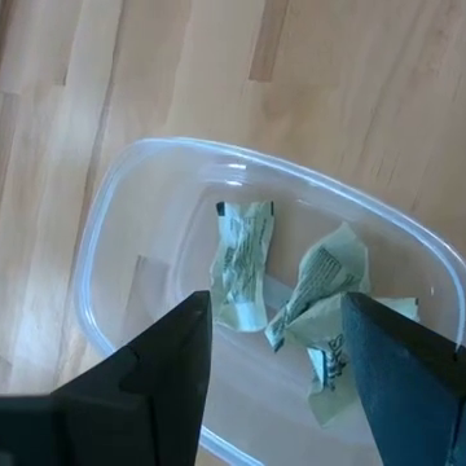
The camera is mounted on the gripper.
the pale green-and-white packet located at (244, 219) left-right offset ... Left 0.9 cm.
